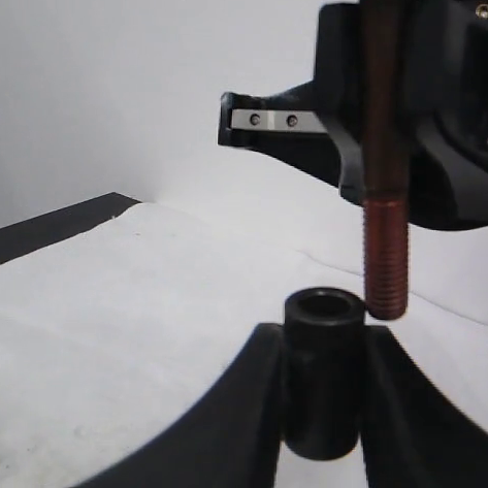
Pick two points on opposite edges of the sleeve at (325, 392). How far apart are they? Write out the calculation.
Physical size ≈ 3.6 cm
Endpoints: (324, 287), (326, 460)
Size in pixels = sqrt((326 - 324)^2 + (460 - 287)^2) = 173 px
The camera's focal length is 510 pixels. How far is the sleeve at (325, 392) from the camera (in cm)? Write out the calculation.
Depth = focal length * physical size / size in pixels = 510 * 3.6 / 173 = 10.6 cm
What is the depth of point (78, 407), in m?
0.428
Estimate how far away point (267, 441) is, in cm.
9.2
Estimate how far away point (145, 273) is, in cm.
65.5
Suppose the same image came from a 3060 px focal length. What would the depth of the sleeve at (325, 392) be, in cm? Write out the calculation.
Depth = focal length * physical size / size in pixels = 3060 * 3.6 / 173 = 63.7 cm
